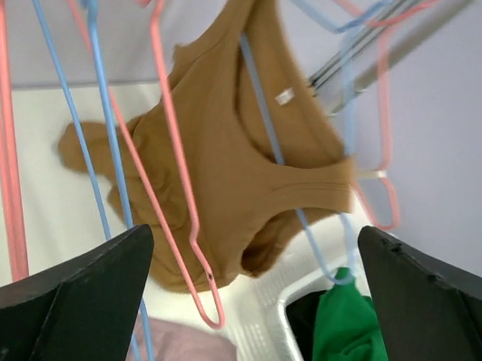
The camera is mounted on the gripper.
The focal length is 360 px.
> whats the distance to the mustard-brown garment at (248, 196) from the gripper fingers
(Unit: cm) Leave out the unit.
27.4
